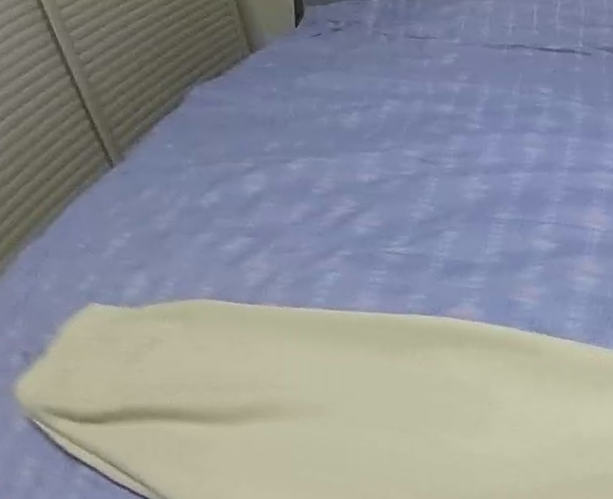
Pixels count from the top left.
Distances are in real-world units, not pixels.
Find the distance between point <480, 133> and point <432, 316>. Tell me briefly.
Just about 0.382 metres.
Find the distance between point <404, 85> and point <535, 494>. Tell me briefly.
Just about 0.805 metres.
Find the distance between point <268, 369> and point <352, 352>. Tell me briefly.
Just about 0.080 metres.
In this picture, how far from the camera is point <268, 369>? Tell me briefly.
Maybe 0.511 metres.
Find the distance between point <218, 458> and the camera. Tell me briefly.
About 0.444 metres.
